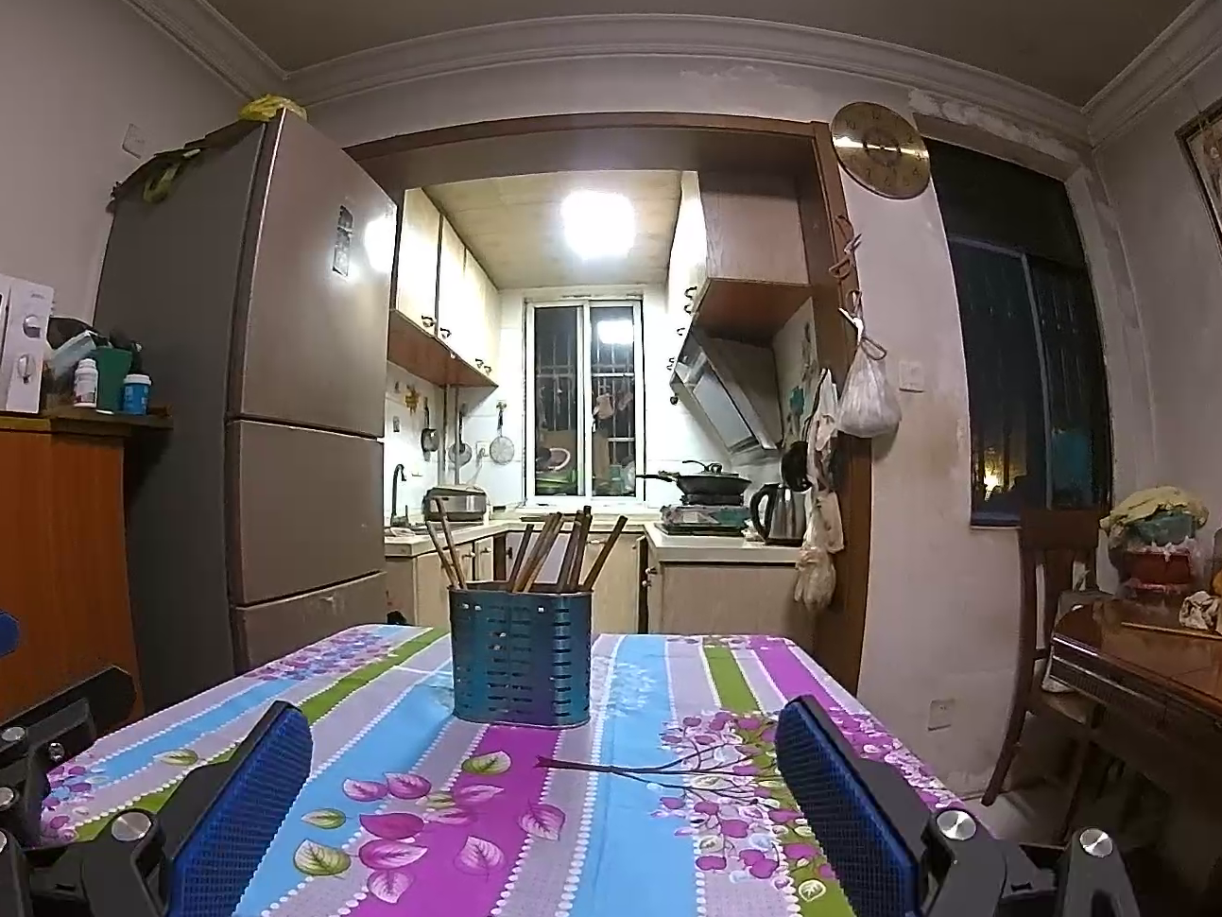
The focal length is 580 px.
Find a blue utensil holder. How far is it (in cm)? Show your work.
Location: (519, 646)
Opposite edges: (452, 654), (589, 659)
Span in pixels = √((589 - 452)² + (659 - 654)²) = 137 px
Real span ≈ 14.1 cm
Distance from the camera = focal length × real span / span in pixels = 580 × 14.1 / 137 = 59.7 cm
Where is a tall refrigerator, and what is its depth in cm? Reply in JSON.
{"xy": [250, 283], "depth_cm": 93.3}
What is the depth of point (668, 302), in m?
3.376
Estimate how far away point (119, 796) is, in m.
0.344
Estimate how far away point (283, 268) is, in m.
1.012
